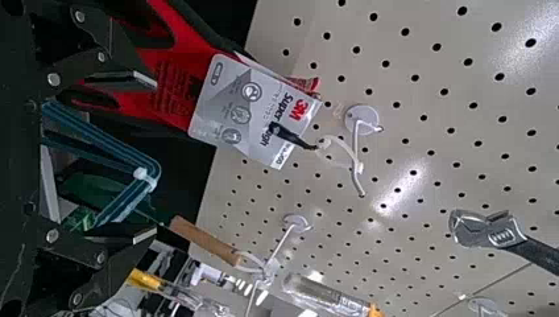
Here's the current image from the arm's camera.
Work out how far the surface at (414, 266) is from the metal wrench at (487, 230).
Answer:
7.6 inches
How far is the surface at (377, 25) away from the surface at (495, 293)?
Answer:
15.1 inches
As seen in the photo, which lies farther from the camera: the metal wrench at (487, 230) or the surface at (495, 293)?
Answer:
the surface at (495, 293)
Estimate how far from the lens the surface at (379, 155) is.
Answer:
12.0 inches
